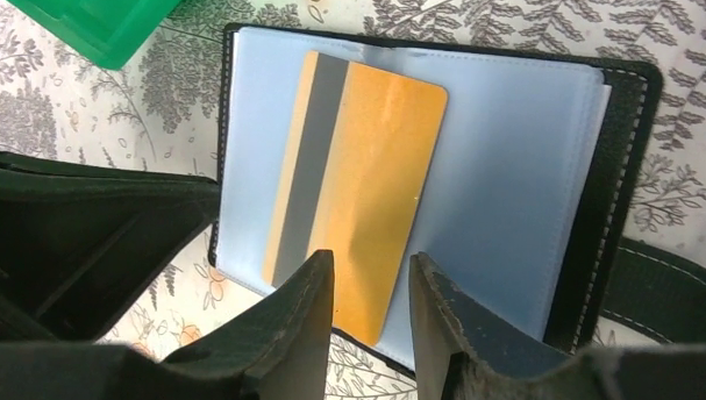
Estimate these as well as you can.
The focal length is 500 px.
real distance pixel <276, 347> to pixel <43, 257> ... 127 mm
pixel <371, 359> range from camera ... 176 mm
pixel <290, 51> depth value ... 174 mm
